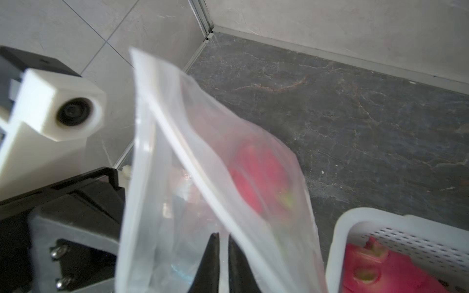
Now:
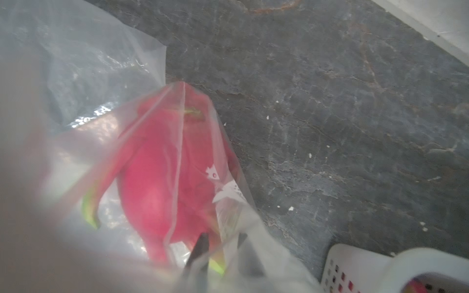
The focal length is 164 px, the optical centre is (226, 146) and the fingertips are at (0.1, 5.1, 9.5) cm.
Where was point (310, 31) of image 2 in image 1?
[314, 94]
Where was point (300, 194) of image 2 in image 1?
[317, 199]
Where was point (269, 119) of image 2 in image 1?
[290, 150]
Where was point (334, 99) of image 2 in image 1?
[337, 133]
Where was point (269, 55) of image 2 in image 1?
[287, 112]
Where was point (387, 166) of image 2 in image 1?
[393, 178]
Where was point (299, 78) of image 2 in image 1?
[309, 123]
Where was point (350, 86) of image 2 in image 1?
[349, 123]
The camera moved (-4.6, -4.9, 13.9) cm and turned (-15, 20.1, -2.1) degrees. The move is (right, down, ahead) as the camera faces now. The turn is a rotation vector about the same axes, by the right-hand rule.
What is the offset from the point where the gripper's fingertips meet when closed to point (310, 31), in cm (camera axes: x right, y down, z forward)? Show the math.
In image 1: (314, 94)
Lens distortion: small
Corrected for the turn = (314, 94) rotated by (15, -20.1, 2.1) degrees = (257, 53)
Disparity in x = 257 − 310 = -53 px
Pixels from centre = 257 − 226 = 31 px
Depth = (focal length × move right − pixels from centre × move ahead) / disparity = (164 × (-4.6) − 31 × 13.9) / (-53) = (-754.4 − 430.9) / (-53) = -1185.3 / (-53) = 22.4 cm
Right of the camera ≈ 11.6 cm
Down from the camera ≈ -14.7 cm
Offset = (right, down, depth) − fingertips = (11.6, -14.7, 22.4) − (0.1, 5.1, 9.5) = (11.5, -19.8, 12.9) cm
Between the fingers? no
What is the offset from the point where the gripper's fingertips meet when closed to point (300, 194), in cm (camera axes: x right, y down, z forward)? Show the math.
In image 1: (317, 199)
Lens distortion: small
Corrected for the turn = (317, 199) rotated by (15, -20.1, 2.1) degrees = (248, 153)
Disparity in x = 248 − 300 = -52 px
Pixels from centre = 248 − 226 = 22 px
Depth = (focal length × move right − pixels from centre × move ahead) / disparity = (164 × (-4.6) − 22 × 13.9) / (-52) = (-754.4 − 305.8) / (-52) = -1060.2 / (-52) = 20.4 cm
Right of the camera ≈ 9.3 cm
Down from the camera ≈ 5.6 cm
Offset = (right, down, depth) − fingertips = (9.3, 5.6, 20.4) − (0.1, 5.1, 9.5) = (9.2, 0.5, 10.9) cm
Between the fingers? no
